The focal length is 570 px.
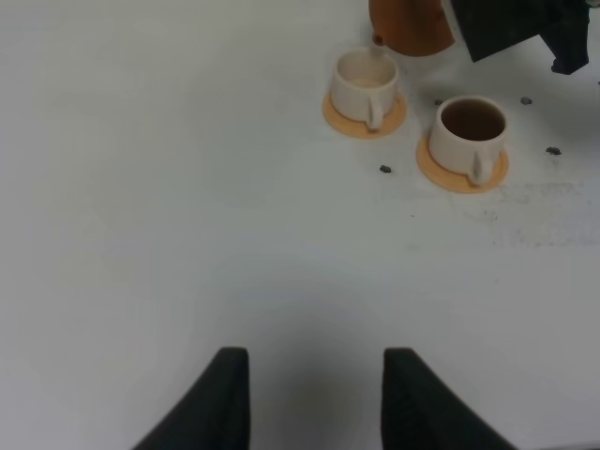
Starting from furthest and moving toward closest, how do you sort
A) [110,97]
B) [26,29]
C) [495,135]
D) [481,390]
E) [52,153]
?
1. [26,29]
2. [110,97]
3. [52,153]
4. [495,135]
5. [481,390]

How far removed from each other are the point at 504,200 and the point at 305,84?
0.730 ft

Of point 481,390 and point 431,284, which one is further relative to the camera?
point 431,284

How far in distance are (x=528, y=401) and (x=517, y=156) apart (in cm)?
22.5

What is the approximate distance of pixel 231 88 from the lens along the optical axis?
56.3 cm

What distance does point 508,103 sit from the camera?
0.545m

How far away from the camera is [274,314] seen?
1.337ft

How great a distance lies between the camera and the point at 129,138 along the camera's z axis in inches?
20.58

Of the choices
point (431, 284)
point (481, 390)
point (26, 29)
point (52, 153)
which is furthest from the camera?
point (26, 29)

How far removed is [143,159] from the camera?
1.658 ft

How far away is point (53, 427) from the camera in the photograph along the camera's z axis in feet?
1.180

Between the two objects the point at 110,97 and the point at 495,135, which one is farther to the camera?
the point at 110,97

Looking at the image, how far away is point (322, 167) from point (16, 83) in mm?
321

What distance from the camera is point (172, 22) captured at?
62.7cm

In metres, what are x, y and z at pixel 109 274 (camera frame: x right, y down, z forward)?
(-0.143, 0.040, 0.431)

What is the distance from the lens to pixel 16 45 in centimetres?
60.8

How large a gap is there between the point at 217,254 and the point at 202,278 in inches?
0.94

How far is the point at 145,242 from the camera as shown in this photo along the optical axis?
0.450 meters

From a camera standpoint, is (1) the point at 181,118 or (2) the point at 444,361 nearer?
(2) the point at 444,361

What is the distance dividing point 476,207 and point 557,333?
119 millimetres

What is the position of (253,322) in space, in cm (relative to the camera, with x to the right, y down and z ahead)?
(-3.2, 7.2, 40.3)

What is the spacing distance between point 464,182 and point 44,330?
0.344m

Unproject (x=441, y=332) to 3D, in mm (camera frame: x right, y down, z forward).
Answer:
(98, 77, 396)
